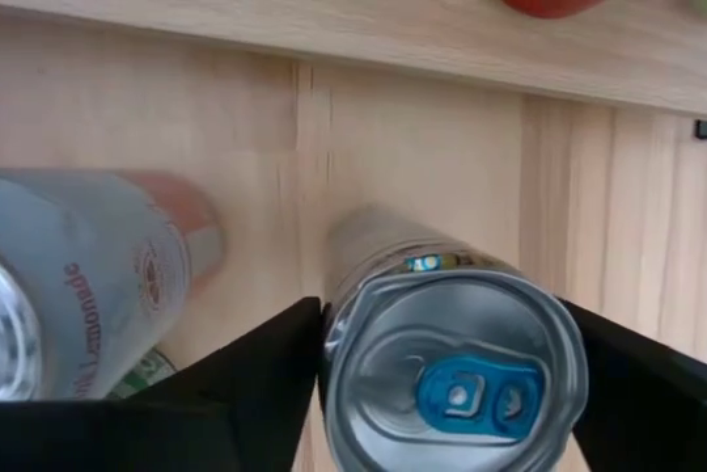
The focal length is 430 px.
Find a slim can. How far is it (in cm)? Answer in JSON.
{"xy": [454, 366], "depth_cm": 7.8}
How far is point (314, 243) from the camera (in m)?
0.200
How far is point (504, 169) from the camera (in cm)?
21.1
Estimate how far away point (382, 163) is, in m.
0.200
